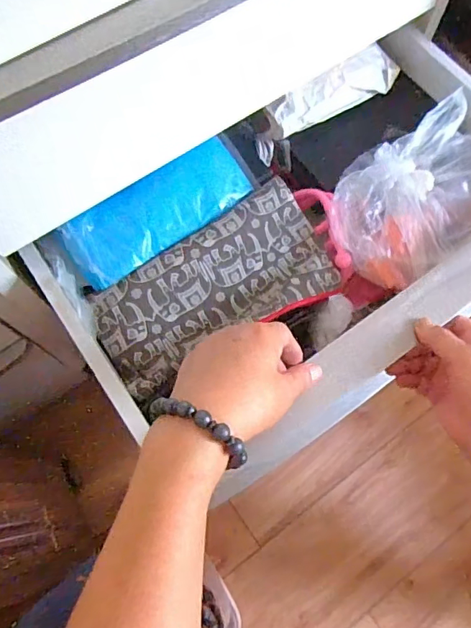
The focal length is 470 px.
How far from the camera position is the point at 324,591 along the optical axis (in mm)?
726

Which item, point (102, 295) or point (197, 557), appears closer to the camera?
point (197, 557)

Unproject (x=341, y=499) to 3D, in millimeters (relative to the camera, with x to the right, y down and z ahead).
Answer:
(174, 305, 773)

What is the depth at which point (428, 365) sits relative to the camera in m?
0.425

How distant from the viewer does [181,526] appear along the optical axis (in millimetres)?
246

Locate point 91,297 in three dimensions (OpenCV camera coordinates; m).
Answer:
(-0.139, -0.016, 0.454)

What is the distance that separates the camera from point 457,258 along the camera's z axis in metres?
0.435

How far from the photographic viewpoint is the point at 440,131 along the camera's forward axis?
0.523 meters

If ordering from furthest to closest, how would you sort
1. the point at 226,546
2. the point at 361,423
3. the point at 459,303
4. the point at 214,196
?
the point at 361,423 → the point at 226,546 → the point at 214,196 → the point at 459,303

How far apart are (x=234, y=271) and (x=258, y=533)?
0.474 m

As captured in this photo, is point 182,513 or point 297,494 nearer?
point 182,513

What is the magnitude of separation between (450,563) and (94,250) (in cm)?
72.5

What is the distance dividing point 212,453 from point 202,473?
0.012m

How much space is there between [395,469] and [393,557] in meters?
0.135

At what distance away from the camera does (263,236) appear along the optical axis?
18.97 inches

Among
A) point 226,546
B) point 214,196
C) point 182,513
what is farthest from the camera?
point 226,546

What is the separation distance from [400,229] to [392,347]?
0.137m

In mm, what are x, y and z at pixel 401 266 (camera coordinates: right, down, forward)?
(166, -48, 471)

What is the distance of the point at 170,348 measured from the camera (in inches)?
17.71

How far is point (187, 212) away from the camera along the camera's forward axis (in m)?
0.470

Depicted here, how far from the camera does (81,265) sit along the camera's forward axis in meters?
0.447

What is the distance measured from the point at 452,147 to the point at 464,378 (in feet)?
0.937

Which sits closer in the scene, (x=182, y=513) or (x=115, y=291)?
(x=182, y=513)
